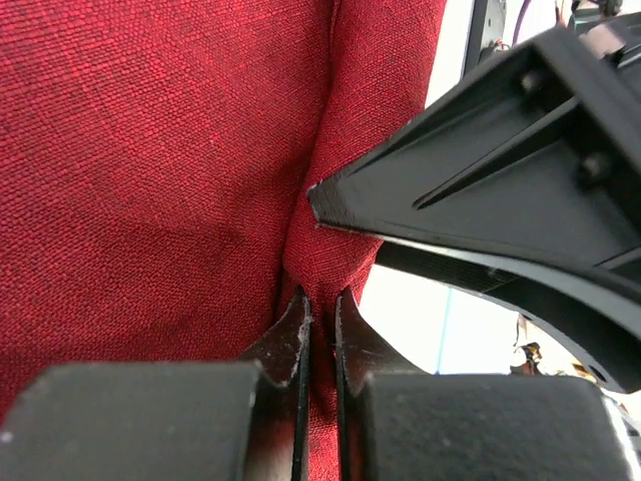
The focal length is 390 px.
quick q: point x=122, y=275 under 0.2 m from the cam?
(A) Yes (B) No

(A)

At what distance from the camera does point x=497, y=76 appear?
(A) 0.159 m (B) 0.336 m (C) 0.231 m (D) 0.109 m

(D)

Estimate the camera's range to point x=163, y=149.
(A) 0.103 m (B) 0.206 m (C) 0.052 m

(A)

how far point x=532, y=132 from point x=515, y=186
(A) 0.015 m (B) 0.029 m

(A)

How far away does point x=515, y=186 sit from the point where this was shot?
(A) 0.042 m (B) 0.108 m (C) 0.068 m (D) 0.174 m

(B)

distance point x=497, y=76 and point x=122, y=275
(A) 0.115 m (B) 0.187 m

(A)

What's the z-distance of point x=532, y=132 from the camera?
(A) 0.046 m (B) 0.021 m (C) 0.220 m (D) 0.101 m

(D)

